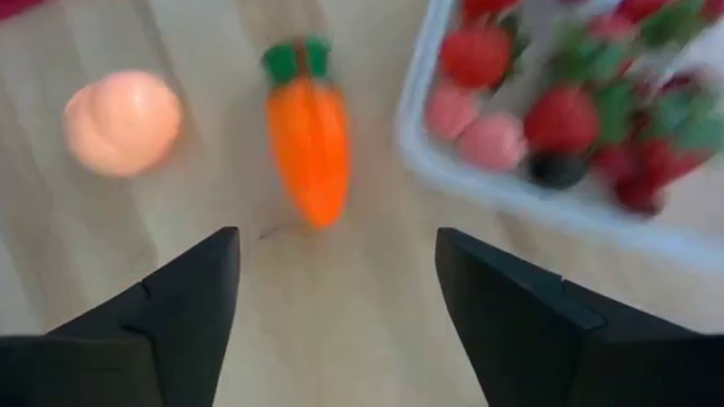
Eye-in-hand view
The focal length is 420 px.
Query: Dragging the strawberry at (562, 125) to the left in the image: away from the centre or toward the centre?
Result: toward the centre
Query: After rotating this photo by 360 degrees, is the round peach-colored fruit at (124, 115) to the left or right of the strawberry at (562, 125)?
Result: left
